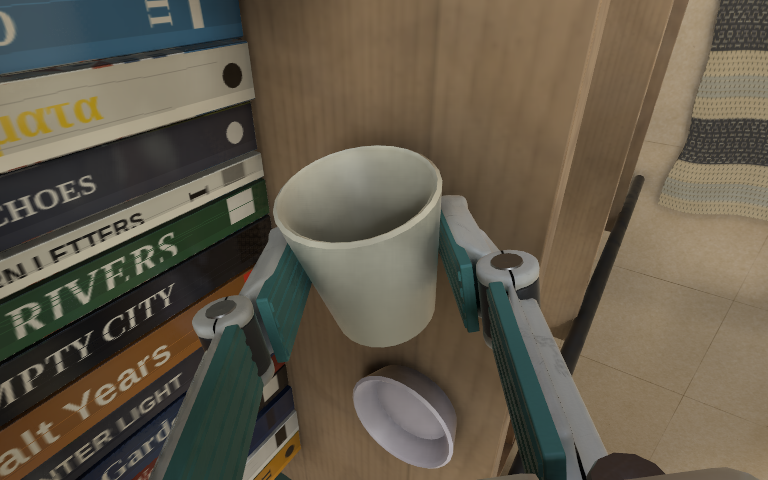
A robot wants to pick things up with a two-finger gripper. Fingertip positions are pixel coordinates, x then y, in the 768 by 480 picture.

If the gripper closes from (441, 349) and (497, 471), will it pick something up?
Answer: No

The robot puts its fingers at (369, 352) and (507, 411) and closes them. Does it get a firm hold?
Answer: No

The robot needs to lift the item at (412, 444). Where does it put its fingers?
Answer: [[358, 360], [472, 451]]

